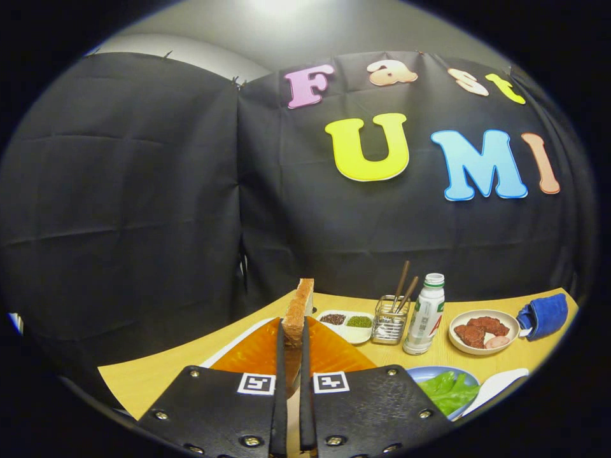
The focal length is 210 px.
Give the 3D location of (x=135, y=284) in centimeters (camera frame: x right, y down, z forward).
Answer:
(-58.6, 21.6, 51.8)

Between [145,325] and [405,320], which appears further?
[145,325]

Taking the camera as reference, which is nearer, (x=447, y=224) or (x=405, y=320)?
(x=405, y=320)

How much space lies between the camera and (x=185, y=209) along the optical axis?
0.722m

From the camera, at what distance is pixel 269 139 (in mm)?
883

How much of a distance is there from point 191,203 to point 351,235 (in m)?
0.637

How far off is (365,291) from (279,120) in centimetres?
93.9

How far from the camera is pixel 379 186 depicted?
70.0 cm

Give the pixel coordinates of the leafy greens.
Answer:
(447,392)

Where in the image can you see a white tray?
[224,350]

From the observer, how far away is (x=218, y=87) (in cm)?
80.1

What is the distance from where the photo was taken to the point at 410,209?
0.654 meters

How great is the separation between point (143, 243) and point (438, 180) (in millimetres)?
1059

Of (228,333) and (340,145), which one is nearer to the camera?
(228,333)

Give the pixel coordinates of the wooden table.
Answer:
[165,375]

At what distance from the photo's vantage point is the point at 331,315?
1.743ft

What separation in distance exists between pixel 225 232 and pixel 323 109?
779 millimetres

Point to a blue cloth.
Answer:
(543, 314)

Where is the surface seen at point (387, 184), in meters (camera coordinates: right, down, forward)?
(0.291, -0.184, 0.687)

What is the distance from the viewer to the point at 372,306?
61.2cm

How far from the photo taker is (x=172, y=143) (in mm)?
647

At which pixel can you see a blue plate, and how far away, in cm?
(419, 373), 22.3 cm

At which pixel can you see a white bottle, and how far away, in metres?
[424, 314], 0.309 metres
